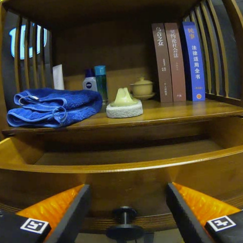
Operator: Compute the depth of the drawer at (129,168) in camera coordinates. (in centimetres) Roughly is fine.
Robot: 13 centimetres
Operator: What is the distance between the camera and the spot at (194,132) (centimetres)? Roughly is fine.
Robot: 44 centimetres
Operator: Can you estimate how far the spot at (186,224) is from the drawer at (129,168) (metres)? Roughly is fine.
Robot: 0.07 metres
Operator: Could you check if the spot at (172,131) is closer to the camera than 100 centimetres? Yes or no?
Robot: Yes
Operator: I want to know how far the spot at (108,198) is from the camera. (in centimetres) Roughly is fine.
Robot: 14 centimetres
